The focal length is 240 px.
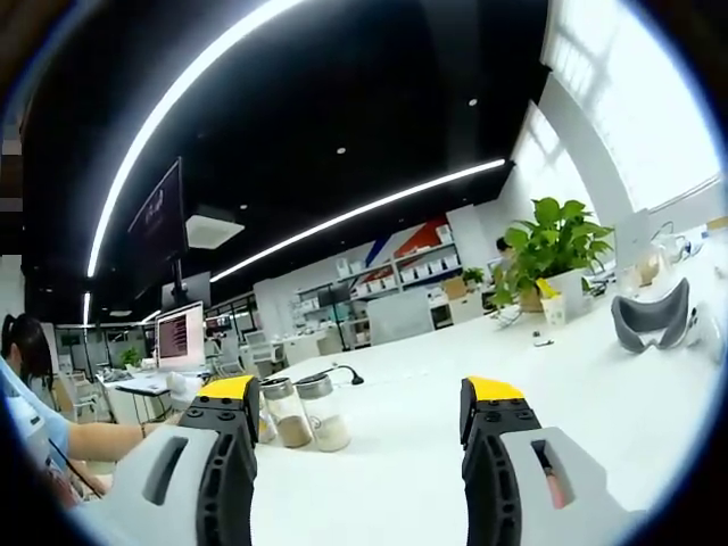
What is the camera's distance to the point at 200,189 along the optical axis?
2225 millimetres

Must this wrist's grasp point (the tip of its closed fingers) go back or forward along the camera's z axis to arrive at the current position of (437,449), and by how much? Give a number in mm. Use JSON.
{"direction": "forward", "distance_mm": 108}

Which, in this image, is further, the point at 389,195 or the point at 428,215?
the point at 428,215

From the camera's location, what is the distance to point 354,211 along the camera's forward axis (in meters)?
4.018

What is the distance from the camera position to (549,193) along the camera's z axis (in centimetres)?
256.2

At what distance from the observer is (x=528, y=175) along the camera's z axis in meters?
3.033

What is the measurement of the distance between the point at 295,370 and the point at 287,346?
272.3 cm

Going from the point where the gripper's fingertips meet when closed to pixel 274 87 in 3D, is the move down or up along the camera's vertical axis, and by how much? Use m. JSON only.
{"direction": "up", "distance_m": 1.535}

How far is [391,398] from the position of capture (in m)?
0.470

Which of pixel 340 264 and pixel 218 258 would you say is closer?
pixel 218 258

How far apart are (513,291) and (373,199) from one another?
3.529m

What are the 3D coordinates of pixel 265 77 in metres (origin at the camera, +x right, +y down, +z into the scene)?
(-0.736, -1.490, 1.272)

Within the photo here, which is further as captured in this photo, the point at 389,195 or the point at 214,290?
the point at 214,290

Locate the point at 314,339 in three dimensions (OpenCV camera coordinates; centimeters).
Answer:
(-77.8, 110.8, 380.0)

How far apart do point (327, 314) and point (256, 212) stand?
318.1 centimetres

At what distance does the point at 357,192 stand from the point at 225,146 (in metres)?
2.201

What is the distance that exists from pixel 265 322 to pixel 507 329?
5.920 m

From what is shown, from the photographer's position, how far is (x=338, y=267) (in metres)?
5.803

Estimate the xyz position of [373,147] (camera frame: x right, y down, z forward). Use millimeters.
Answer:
(144, -1510, 2618)

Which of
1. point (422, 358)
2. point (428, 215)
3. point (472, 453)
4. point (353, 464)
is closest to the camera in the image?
point (472, 453)

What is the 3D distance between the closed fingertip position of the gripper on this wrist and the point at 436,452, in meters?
0.219

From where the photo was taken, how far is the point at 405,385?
1.730 ft

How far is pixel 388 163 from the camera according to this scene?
3037 millimetres

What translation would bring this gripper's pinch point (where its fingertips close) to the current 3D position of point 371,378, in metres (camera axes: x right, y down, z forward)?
(0.017, 0.260, 0.538)

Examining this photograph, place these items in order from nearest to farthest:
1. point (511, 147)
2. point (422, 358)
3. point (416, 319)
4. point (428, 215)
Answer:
1. point (422, 358)
2. point (416, 319)
3. point (511, 147)
4. point (428, 215)

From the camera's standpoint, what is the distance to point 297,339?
3672mm

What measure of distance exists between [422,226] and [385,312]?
416.6 centimetres
